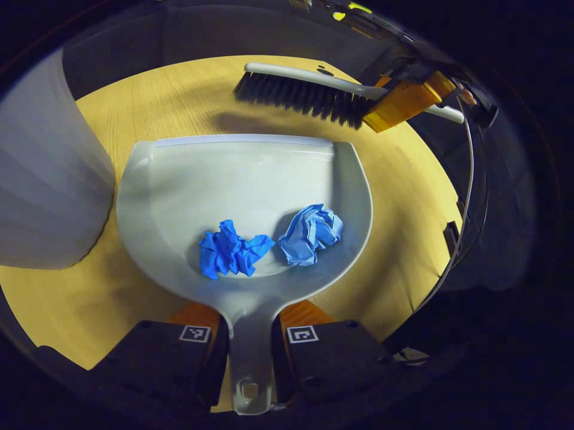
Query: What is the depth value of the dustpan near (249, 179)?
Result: The dustpan near (249, 179) lies at roughly 140 mm from the camera.
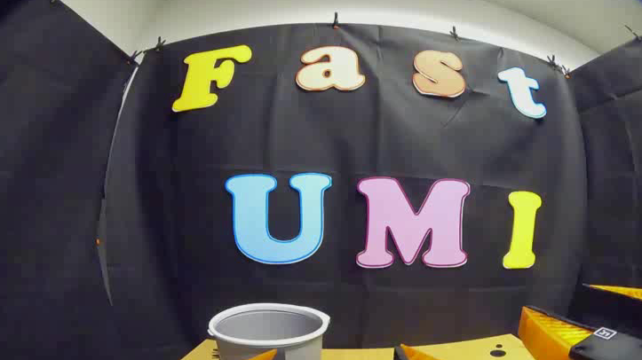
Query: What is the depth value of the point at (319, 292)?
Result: The point at (319, 292) lies at roughly 797 mm from the camera.
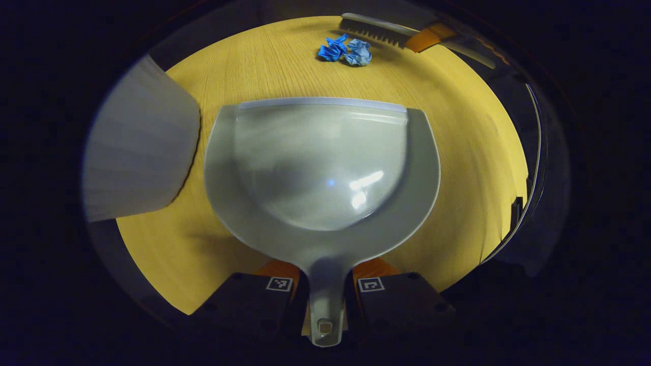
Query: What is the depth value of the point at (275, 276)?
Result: The point at (275, 276) lies at roughly 83 mm from the camera.
